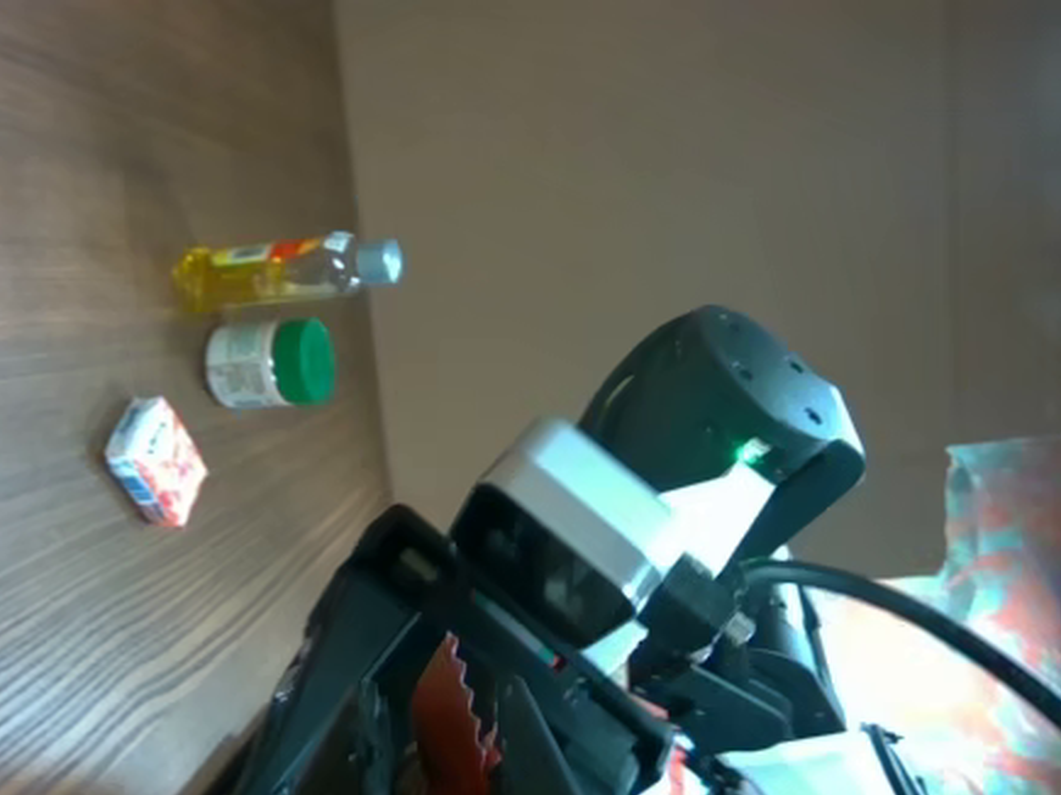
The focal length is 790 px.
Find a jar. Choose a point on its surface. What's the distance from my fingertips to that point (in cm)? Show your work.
Where the fingertips would meet: pixel (430, 721), depth ~ 9.5 cm
Jar: pixel (267, 357), depth ~ 59.3 cm
Ahead = object depth - fingertip depth = 59.3 - 9.5 = 49.8 cm
Right of the fingertips ~ -12.7 cm
Down from the fingertips ~ -9.7 cm
Total distance = sqrt(ahead**2 + right**2 + down**2) = sqrt(49.8**2 + (-12.7)**2 + (-9.7)**2) = 52.3 cm
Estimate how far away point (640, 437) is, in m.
0.24
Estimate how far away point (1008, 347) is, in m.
0.85
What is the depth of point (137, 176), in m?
0.54
